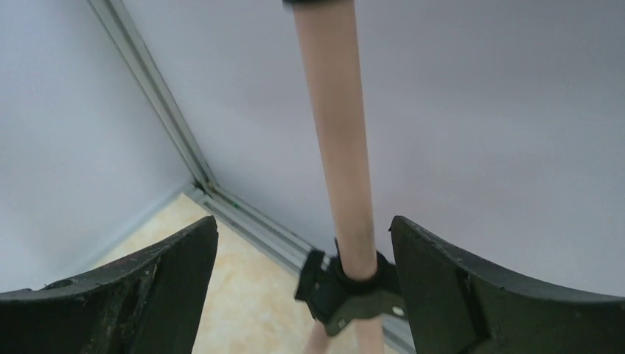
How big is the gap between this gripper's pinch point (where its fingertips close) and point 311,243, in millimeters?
377

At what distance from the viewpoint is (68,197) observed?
0.482 m

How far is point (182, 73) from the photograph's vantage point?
1.439 feet

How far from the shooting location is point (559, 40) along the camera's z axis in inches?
5.72

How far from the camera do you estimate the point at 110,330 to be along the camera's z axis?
2.70 inches

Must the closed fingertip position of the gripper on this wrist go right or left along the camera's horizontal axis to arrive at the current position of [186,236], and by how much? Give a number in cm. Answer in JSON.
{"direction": "left", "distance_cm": 4.1}

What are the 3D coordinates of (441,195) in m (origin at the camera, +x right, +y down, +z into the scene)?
(0.106, 0.013, 0.262)

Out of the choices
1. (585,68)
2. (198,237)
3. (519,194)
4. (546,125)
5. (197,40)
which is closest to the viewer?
(198,237)

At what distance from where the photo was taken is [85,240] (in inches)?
20.67

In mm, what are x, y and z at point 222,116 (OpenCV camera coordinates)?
(-125, -87, 442)

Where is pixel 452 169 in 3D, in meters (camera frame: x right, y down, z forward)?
(0.104, -0.007, 0.237)

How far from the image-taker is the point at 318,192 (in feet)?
1.324

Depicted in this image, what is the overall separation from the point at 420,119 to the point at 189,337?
0.635 ft

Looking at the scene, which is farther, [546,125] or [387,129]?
[387,129]

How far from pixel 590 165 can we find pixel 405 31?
0.417 ft

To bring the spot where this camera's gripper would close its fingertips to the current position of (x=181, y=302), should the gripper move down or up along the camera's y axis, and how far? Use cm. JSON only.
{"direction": "down", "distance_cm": 2.1}

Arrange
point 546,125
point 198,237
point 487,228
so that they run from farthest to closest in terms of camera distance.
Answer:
point 487,228 > point 546,125 > point 198,237

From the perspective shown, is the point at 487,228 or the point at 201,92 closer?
the point at 487,228

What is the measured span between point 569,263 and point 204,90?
0.427m

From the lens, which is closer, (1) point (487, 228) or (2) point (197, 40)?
(1) point (487, 228)

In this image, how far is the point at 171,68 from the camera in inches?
17.85

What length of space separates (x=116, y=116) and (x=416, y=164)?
18.22 inches

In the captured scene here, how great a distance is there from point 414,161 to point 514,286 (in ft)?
0.632

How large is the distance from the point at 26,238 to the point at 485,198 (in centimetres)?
59.4

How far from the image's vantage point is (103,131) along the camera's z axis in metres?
0.485

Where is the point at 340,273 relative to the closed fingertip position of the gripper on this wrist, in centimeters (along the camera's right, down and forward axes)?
(2.0, 3.3, 3.2)

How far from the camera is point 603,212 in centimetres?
18.3
